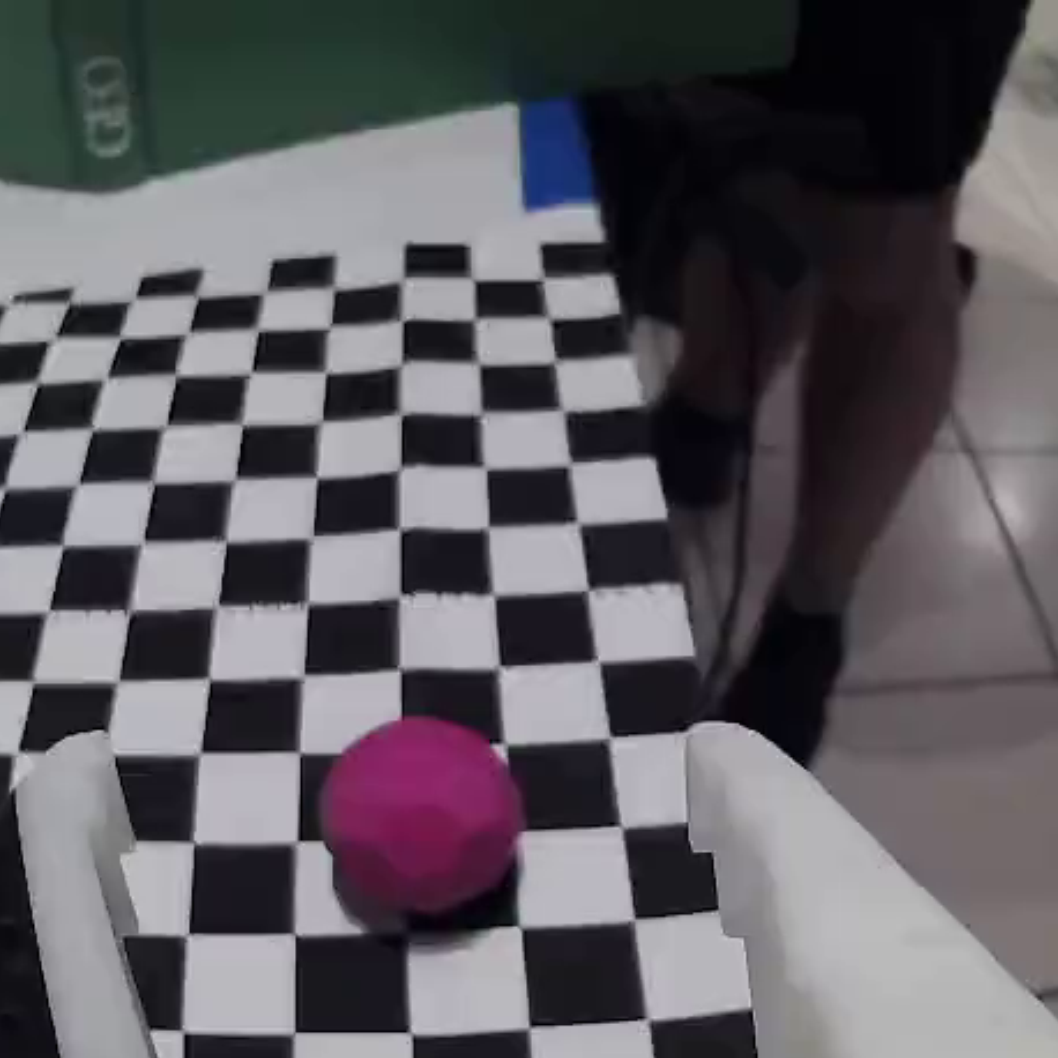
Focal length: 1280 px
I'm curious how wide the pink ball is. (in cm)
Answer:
3.2 centimetres.
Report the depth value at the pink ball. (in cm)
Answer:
19.5 centimetres.
